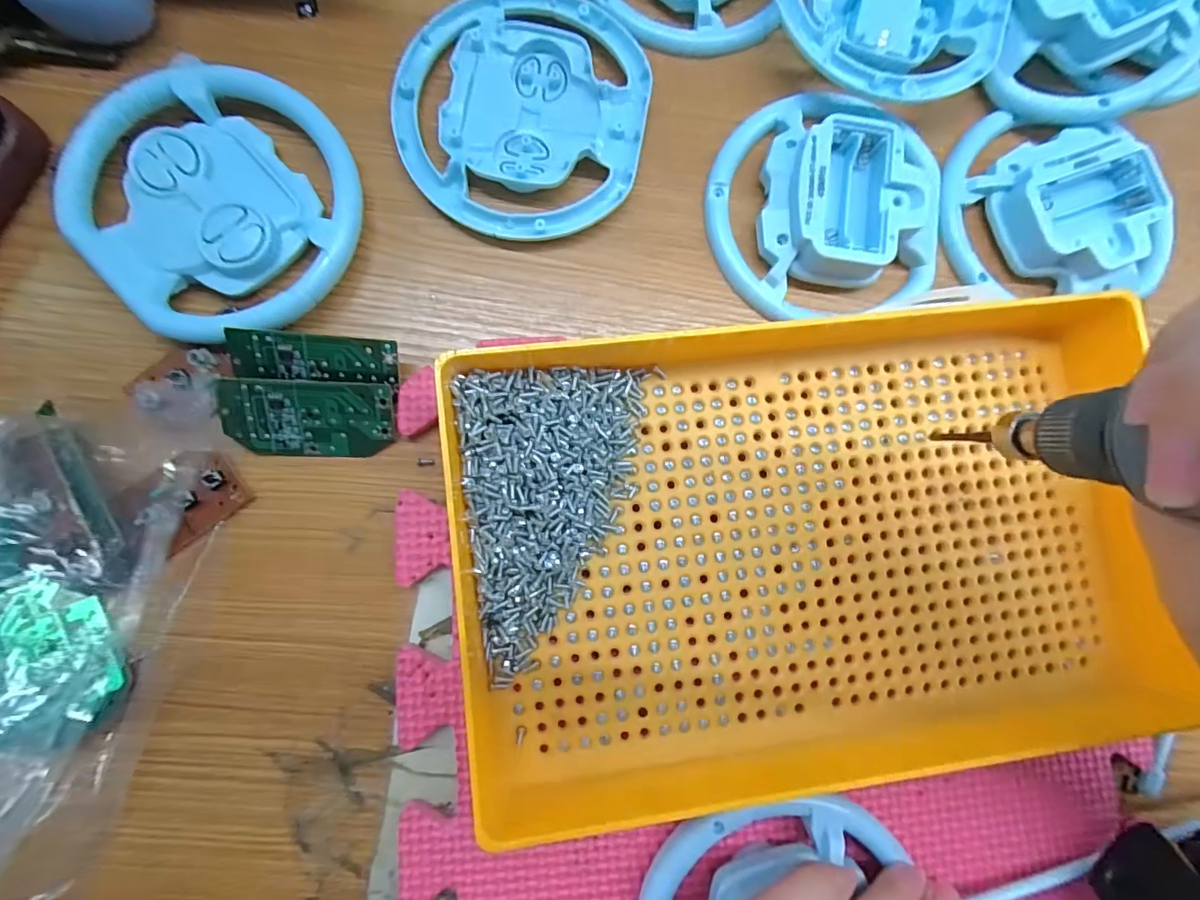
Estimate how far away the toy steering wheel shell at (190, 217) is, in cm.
20.2
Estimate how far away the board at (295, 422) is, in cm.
19.8
